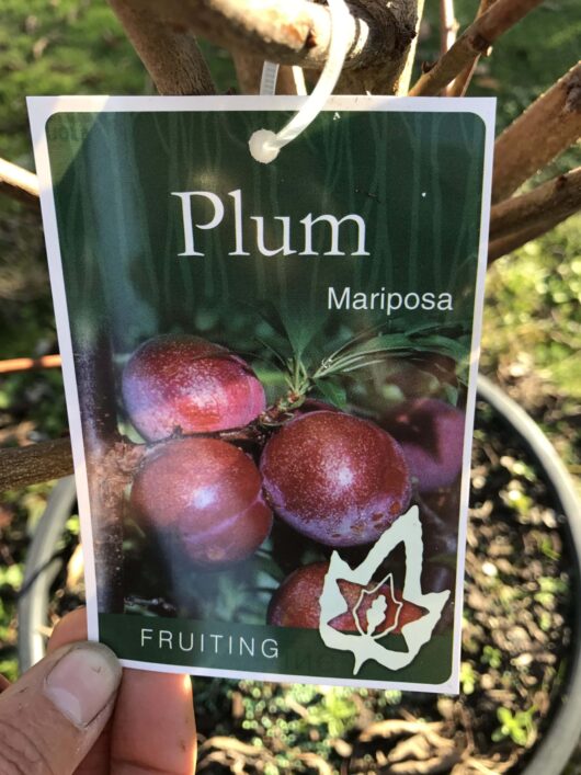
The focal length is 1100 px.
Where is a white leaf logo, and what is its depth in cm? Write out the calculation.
Position in the image: (383, 601)
Edge pixels: (354, 673), (416, 506)
Size in the image = sqrt((416 - 354)^2 + (673 - 506)^2) = 178 px
Physical size: about 3.8 cm
Distance from the camera = focal length * physical size / size in the image = 1100 * 3.8 / 178 = 23.5 cm
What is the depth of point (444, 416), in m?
0.224
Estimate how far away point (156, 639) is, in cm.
24.2
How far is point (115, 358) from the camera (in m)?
0.225
